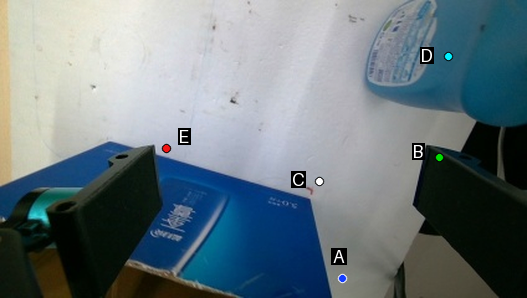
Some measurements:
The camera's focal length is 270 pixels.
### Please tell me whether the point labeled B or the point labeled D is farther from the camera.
The point labeled D.

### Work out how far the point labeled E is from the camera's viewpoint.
About 30.9 cm.

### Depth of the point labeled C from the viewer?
About 31.2 cm.

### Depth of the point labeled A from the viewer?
About 34.9 cm.

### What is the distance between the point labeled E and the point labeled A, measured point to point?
About 27.8 cm.

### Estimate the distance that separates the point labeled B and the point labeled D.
About 8.5 cm.

